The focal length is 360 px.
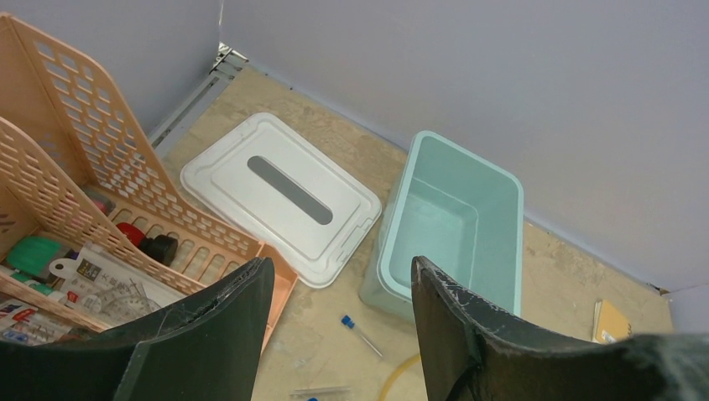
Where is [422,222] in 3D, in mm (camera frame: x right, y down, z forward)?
(128, 42, 680)

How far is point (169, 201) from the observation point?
1.520ft

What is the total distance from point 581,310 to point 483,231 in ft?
0.986

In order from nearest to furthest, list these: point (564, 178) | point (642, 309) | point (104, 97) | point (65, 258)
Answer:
point (104, 97)
point (65, 258)
point (564, 178)
point (642, 309)

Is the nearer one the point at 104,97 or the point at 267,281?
the point at 267,281

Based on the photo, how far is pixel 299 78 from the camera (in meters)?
0.723

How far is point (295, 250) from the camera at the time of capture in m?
0.558

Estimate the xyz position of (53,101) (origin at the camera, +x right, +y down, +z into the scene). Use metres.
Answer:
(-0.303, -0.100, 0.364)

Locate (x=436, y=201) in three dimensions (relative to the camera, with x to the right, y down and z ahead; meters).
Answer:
(0.160, 0.002, 0.701)

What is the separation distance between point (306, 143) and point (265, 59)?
0.203 meters

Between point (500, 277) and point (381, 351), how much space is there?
21.3cm

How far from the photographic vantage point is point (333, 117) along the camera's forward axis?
2.413 feet

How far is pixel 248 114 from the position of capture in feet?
2.177

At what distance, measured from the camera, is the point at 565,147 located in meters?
0.641

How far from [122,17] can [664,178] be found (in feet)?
2.862

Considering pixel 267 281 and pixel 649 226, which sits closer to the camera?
pixel 267 281

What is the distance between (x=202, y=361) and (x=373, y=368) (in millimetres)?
498

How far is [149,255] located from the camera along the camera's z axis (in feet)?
1.518

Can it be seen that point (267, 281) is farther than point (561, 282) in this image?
No

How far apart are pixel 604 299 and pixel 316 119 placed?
2.382ft

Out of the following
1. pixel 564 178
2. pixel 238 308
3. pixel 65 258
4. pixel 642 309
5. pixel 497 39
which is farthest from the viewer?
pixel 642 309

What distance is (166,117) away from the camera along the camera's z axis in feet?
2.055

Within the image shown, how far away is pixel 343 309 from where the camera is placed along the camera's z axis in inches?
21.77
